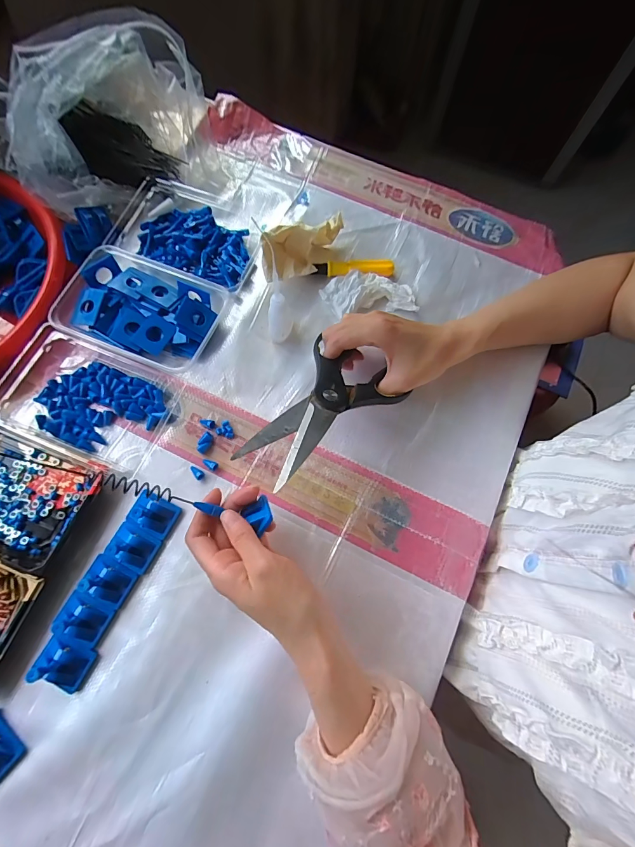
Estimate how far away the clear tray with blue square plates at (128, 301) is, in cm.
40.6
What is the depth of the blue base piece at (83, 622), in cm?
32.2
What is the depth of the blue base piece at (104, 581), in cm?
33.1
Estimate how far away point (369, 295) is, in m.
0.420
